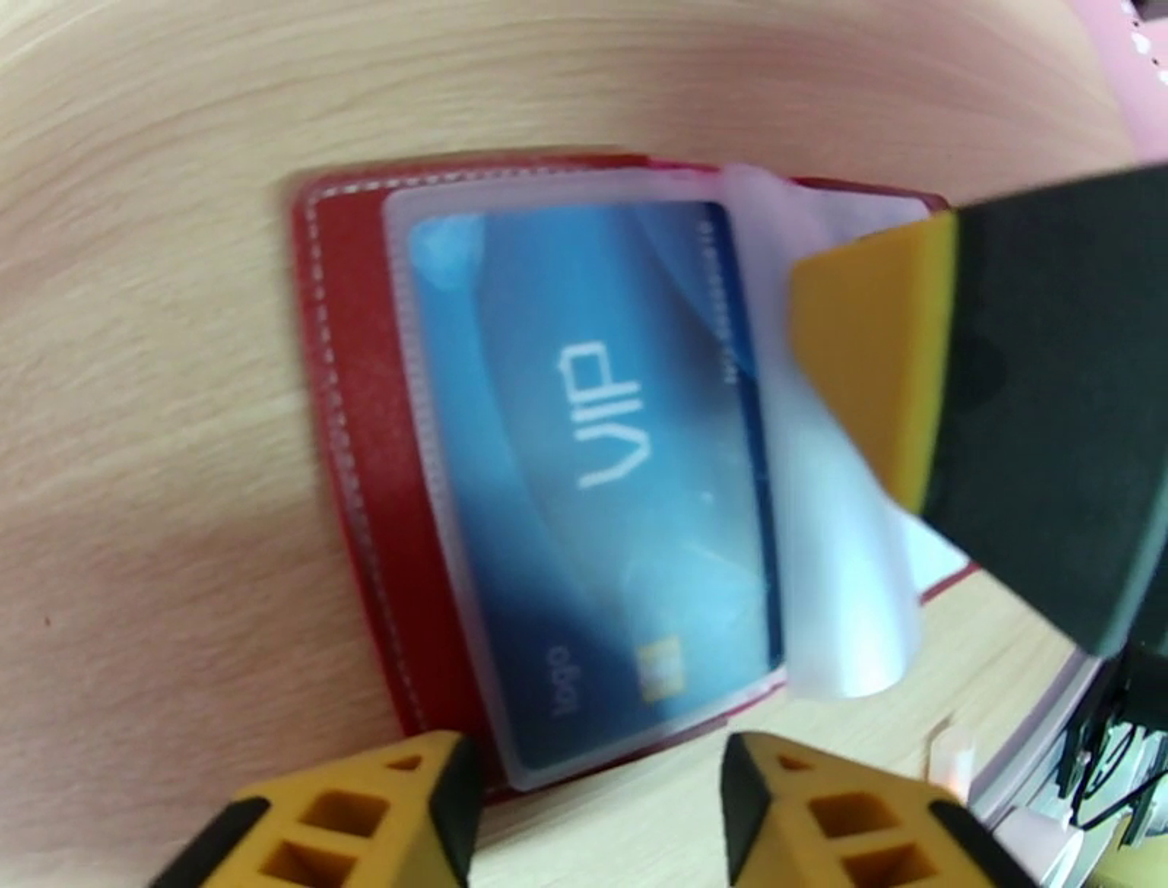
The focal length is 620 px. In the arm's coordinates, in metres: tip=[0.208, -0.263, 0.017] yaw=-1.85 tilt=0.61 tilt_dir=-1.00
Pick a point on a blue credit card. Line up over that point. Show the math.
Blue credit card: at (590, 368)
Going straight down, the gripper lands at: (584, 737)
Error right in the image ≈ -0.001 m
Error up in the image ≈ 0.060 m
Image right, in the arm's axes = (cos(yaw), sin(yaw)) = (cos(-1.85), sin(-1.85)) = (-0.276, -0.961)
Image up, in the arm's axes = (-sin(yaw), cos(yaw)) = (0.961, -0.276)
Move = error right × image right + error up × image up = -0.001 × (-0.276, -0.961) + 0.060 × (0.961, -0.276) = (0.058, -0.016) m
Target = tip + move = (0.208, -0.263) + (0.058, -0.016) = (0.266, -0.279) m
Distance to move = √(0.058² + (-0.016)²) = 0.060 m
Already lined up (within 0.02 m)? 0.060 ≥ 0.02, so no
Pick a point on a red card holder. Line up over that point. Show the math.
Red card holder: at (355, 358)
Going straight down, the gripper lands at: (584, 737)
Error right in the image ≈ -0.035 m
Error up in the image ≈ 0.062 m
Image right, in the arm's axes = (cos(yaw), sin(yaw)) = (cos(-1.85), sin(-1.85)) = (-0.276, -0.961)
Image up, in the arm's axes = (-sin(yaw), cos(yaw)) = (0.961, -0.276)
Move = error right × image right + error up × image up = -0.035 × (-0.276, -0.961) + 0.062 × (0.961, -0.276) = (0.069, 0.017) m
Target = tip + move = (0.208, -0.263) + (0.069, 0.017) = (0.277, -0.246) m
Distance to move = √(0.069² + 0.017²) = 0.071 m
Already lined up (within 0.02 m)? 0.071 ≥ 0.02, so no
